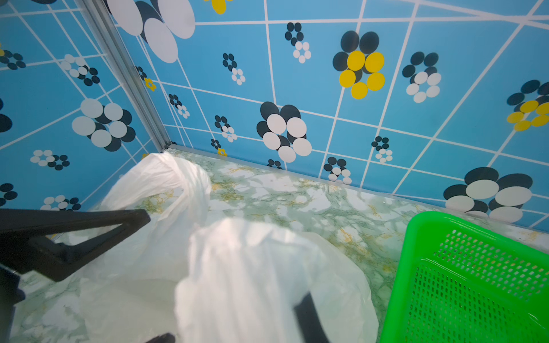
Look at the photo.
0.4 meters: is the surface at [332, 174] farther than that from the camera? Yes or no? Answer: Yes.
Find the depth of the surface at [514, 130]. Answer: 0.347 meters.
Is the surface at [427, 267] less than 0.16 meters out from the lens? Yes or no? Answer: No.
